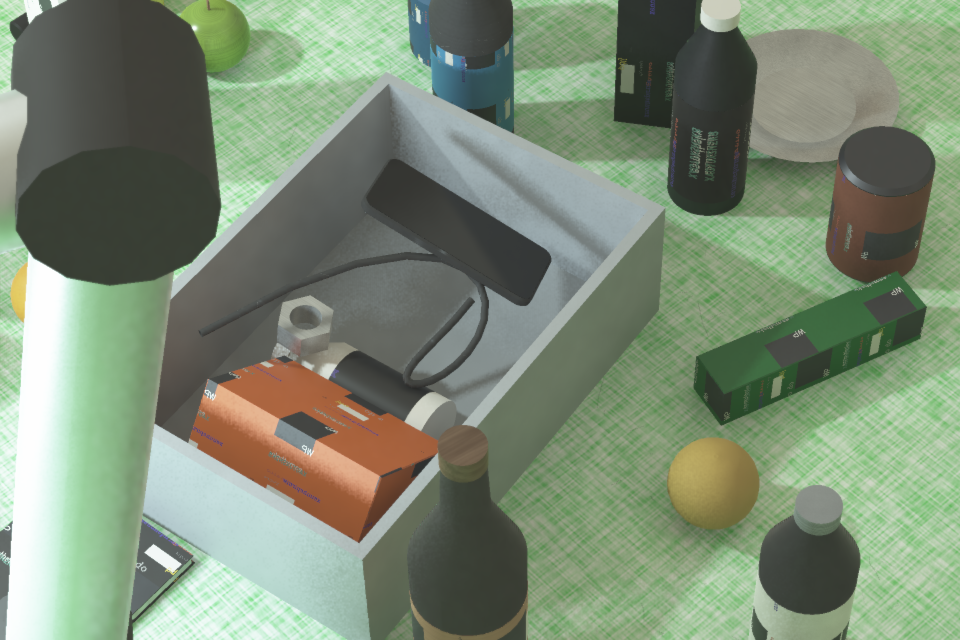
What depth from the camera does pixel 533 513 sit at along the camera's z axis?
168.3cm

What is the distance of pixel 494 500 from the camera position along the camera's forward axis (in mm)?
1680

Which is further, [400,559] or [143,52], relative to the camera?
[400,559]

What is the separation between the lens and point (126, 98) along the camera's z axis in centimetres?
101.4

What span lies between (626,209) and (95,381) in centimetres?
67.0

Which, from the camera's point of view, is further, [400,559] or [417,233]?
[417,233]

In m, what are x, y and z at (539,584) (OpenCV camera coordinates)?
(0.043, 0.190, 1.644)

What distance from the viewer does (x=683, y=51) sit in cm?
177.1

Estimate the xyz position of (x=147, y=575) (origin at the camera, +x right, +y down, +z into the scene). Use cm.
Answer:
(-23.9, 18.3, 164.2)

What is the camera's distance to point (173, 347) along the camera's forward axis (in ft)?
5.571

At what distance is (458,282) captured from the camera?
1.822 meters

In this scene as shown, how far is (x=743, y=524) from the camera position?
1.673 m

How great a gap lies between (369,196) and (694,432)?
0.303 m

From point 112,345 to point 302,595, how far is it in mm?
529

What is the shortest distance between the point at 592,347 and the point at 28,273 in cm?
66.5

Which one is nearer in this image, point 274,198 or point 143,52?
point 143,52

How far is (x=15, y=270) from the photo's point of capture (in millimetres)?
1843
